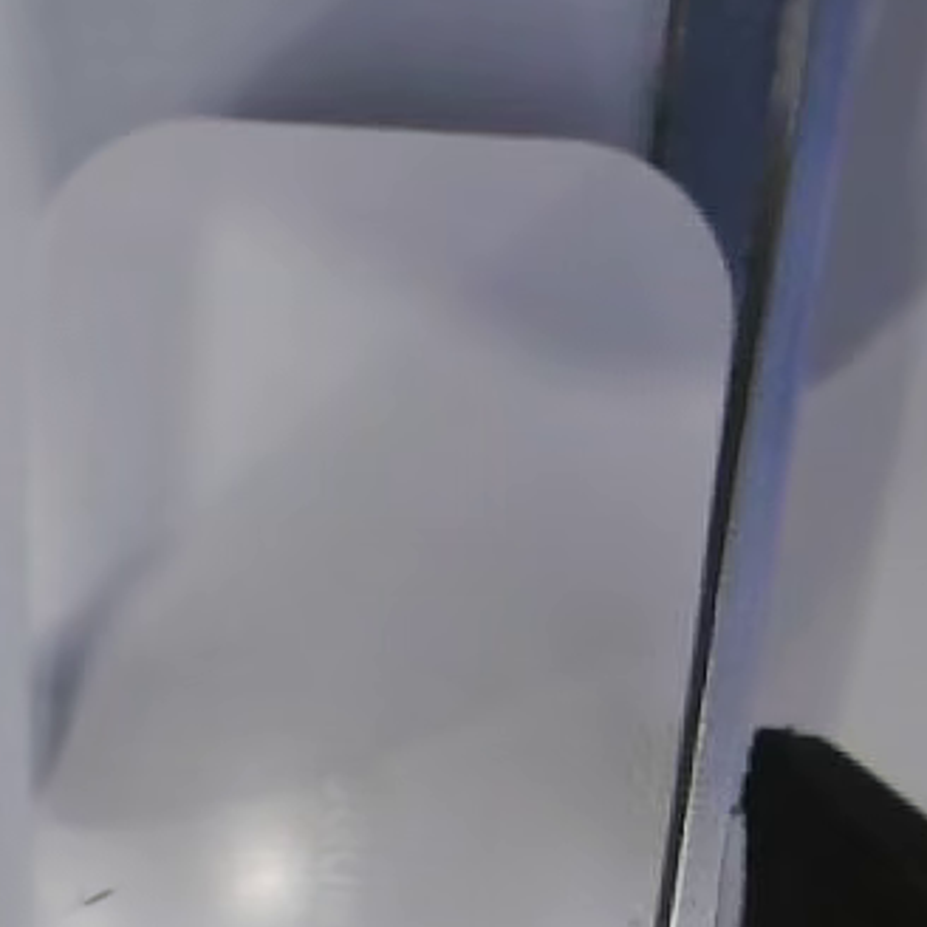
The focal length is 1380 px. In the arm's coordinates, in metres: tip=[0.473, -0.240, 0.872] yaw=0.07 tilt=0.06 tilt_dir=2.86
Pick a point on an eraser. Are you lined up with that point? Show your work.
Eraser: at (371, 674)
Where the gripper would land: (354, 758)
Gap right in the image: about 0.002 m
Gap up in the image: about 0.008 m
Image right, in the arm's axes = (cos(yaw), sin(yaw)) = (cos(0.07), sin(0.07)) = (0.998, 0.070)
Image up, in the arm's axes = (-sin(yaw), cos(yaw)) = (-0.070, 0.998)
Move = gap right * image right + gap up * image up = 0.002 * (0.998, 0.070) + 0.008 * (-0.070, 0.998) = (0.001, 0.008) m
Goal = tip + move = (0.473, -0.240) + (0.001, 0.008) = (0.474, -0.232) m
Distance to move = sqrt(0.001^2 + 0.008^2) = 0.008 m
Lined up (within 0.02 m)? 0.008 < 0.02, so yes
